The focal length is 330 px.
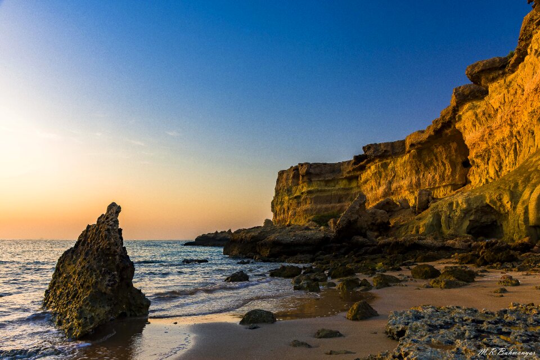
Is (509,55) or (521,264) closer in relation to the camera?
(521,264)

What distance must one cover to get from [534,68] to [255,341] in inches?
1123

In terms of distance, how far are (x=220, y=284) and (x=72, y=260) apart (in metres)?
7.26

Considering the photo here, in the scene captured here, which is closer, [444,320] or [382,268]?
[444,320]

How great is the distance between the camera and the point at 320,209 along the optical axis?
205 ft

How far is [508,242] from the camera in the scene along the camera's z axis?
20078 millimetres

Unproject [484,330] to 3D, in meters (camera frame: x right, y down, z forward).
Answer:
(2.42, 1.70, 3.77)

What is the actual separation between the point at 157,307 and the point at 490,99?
32.4 meters

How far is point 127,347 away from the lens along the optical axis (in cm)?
538

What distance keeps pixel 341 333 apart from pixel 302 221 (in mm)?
59085

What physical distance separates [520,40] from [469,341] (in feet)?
103

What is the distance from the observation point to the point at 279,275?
16734 millimetres

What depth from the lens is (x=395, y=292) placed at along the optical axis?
9242 millimetres

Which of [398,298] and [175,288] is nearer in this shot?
[398,298]

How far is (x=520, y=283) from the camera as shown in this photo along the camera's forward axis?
8953 millimetres

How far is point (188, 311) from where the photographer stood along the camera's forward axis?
865 centimetres

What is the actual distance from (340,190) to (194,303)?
177 ft

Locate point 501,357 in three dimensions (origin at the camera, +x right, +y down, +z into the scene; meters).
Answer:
(2.09, 1.60, 3.01)

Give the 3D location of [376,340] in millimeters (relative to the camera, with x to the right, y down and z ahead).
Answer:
(1479, 2232, 4652)

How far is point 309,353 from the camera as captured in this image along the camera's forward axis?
4438mm

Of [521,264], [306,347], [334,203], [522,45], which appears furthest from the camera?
[334,203]

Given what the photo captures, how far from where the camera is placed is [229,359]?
14.9ft

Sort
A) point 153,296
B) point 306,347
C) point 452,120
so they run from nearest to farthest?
point 306,347 < point 153,296 < point 452,120
